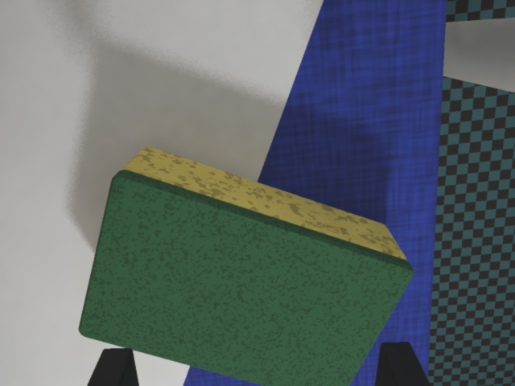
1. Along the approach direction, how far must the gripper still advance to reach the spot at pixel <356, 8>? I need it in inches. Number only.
3.1
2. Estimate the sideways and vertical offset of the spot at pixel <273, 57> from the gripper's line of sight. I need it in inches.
0.3 to the right, then 3.0 up
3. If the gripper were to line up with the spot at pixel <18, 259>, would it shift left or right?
left
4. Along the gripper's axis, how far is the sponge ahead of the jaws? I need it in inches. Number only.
1.6
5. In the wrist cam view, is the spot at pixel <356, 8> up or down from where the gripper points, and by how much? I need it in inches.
3.7 up
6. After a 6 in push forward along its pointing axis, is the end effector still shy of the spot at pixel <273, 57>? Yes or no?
no
